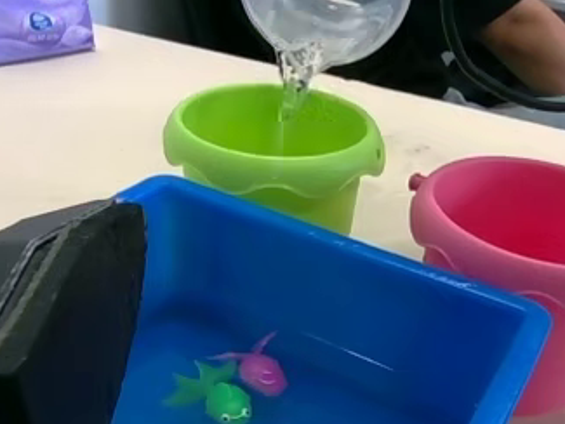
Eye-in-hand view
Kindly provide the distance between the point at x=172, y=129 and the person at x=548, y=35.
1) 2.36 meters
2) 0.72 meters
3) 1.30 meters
2)
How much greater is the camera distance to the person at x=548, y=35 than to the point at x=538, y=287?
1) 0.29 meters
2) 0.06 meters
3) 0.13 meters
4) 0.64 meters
4)
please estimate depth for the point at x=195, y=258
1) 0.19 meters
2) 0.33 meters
2)
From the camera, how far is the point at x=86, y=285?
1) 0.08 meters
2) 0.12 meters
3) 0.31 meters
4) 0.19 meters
1)
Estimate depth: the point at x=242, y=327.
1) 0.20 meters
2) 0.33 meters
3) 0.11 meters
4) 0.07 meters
2)
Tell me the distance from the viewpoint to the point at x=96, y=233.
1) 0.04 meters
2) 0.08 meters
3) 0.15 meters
2)
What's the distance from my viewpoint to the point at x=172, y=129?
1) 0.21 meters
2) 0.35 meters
2)
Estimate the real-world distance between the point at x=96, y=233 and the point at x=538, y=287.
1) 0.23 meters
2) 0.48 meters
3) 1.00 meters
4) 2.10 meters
1)
